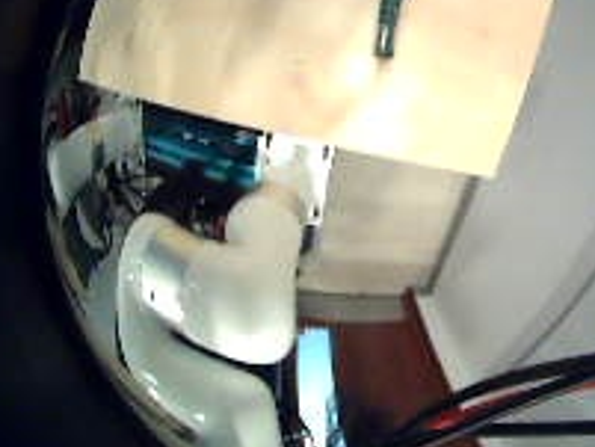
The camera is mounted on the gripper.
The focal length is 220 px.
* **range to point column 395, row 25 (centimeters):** 20.3
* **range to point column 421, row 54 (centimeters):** 23.2
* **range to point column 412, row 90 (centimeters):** 26.7
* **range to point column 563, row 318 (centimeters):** 38.3
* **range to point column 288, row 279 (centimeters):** 23.6
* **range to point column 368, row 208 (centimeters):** 120.3
